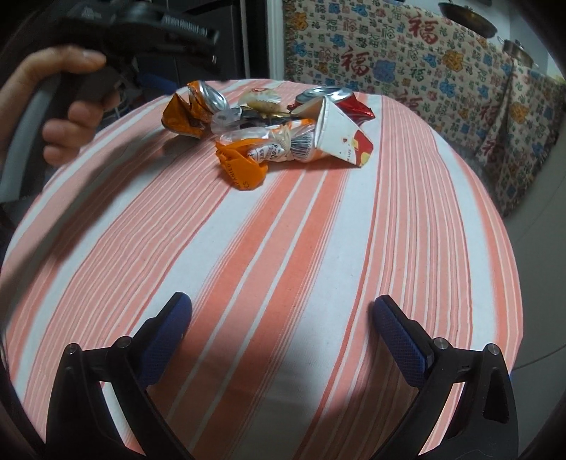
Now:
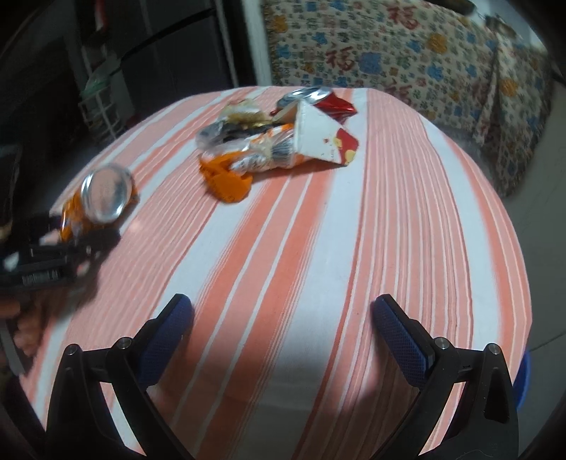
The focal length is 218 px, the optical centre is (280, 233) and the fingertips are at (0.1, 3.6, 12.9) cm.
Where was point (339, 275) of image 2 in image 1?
[350, 272]
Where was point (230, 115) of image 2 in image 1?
[250, 102]
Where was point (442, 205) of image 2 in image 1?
[448, 216]
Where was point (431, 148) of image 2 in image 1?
[441, 161]
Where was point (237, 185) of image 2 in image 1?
[254, 172]
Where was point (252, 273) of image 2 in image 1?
[263, 262]
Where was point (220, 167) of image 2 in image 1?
[238, 152]
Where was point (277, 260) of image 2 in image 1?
[290, 251]
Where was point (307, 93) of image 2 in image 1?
[329, 91]
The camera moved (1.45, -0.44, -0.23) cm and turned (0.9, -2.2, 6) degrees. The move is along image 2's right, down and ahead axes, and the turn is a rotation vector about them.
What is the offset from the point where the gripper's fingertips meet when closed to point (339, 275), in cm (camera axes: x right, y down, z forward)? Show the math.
Match in image 1: (350, 272)
Lens distortion: small
Corrected for the turn = (350, 272) rotated by (-0.9, 2.2, -6) degrees = (364, 268)
Disparity in x = 364 - 339 = 25 px
Pixels from centre = 364 - 280 = 84 px
Depth = (focal length * move right - pixels from centre * move ahead) / disparity = (218 * 1.45 - 84 * (-0.23)) / 25 = (316.1 - (-19.32)) / 25 = 335.42 / 25 = 13.4 cm
Right of the camera = (x - centre x) * depth / focal length = (339 - 280) * 13.4 / 218 = 3.6 cm
Down from the camera = (y - centre y) * depth / focal length = (275 - 233) * 13.4 / 218 = 2.6 cm
Offset = (right, down, depth) - fingertips = (3.6, 2.6, 13.4) - (0.1, 3.6, 12.9) = (3.5, -1.0, 0.5) cm
Is that point where the fingertips would close? maybe
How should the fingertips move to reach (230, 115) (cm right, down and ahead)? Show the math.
Match in image 1: (250, 102)
Lens distortion: significant, but it mostly cancels in the depth
Corrected for the turn = (250, 102) rotated by (-0.9, 2.2, -6) degrees = (246, 111)
Disparity in x = 246 - 230 = 16 px
Pixels from centre = 246 - 280 = -34 px
Depth = (focal length * move right - pixels from centre * move ahead) / disparity = (218 * 1.45 - (-34) * (-0.23)) / 16 = (316.1 - 7.82) / 16 = 308.28 / 16 = 19.3 cm
Right of the camera ~ -5.1 cm
Down from the camera ~ -12.0 cm
Offset = (right, down, depth) - fingertips = (-5.1, -12.0, 19.3) - (0.1, 3.6, 12.9) = (-5.2, -15.6, 6.4) cm
Is that point where the fingertips would close? no
